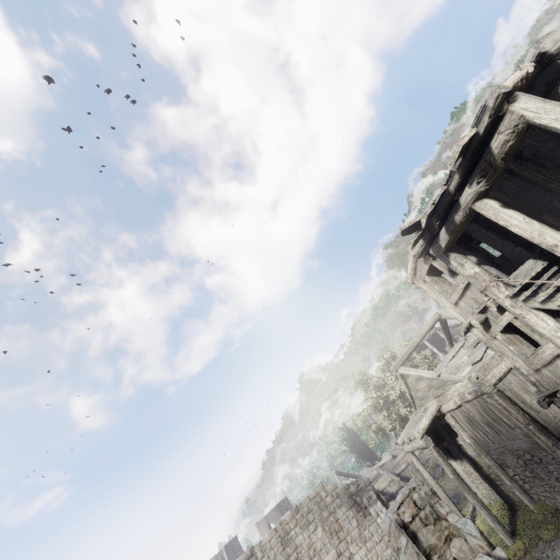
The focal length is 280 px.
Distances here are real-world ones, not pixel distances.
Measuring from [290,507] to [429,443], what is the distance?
59.4 metres

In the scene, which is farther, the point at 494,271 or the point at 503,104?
the point at 494,271

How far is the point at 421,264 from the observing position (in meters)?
10.4

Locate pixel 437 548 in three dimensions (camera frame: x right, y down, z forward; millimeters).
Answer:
(3195, 5425, 5664)

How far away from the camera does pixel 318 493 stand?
59.0 feet

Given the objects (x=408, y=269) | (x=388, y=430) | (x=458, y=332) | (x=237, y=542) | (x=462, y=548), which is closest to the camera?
(x=462, y=548)

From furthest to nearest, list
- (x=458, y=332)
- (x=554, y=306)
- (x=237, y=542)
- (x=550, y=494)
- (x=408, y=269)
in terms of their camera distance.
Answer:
(x=237, y=542) → (x=550, y=494) → (x=408, y=269) → (x=458, y=332) → (x=554, y=306)

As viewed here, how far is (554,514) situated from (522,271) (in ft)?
39.3

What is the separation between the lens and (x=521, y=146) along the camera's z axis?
760 cm

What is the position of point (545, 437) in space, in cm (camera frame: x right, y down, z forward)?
(1006, 598, 1061)

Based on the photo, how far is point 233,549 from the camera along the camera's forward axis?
39.6 m

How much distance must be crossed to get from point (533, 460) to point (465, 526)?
1026cm

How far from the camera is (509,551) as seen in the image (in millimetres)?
12328

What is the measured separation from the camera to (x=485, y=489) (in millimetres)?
16875

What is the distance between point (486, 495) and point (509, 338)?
14909 millimetres

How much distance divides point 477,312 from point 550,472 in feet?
27.4

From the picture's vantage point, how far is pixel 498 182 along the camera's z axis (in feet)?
28.1

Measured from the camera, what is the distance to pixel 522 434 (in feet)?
37.7

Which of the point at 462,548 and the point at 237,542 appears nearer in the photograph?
the point at 462,548

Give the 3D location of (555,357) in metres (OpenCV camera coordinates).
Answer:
(7.72, 2.17, 7.86)

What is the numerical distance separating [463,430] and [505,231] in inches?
459

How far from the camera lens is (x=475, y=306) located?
30.6 ft

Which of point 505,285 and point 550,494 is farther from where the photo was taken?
point 550,494
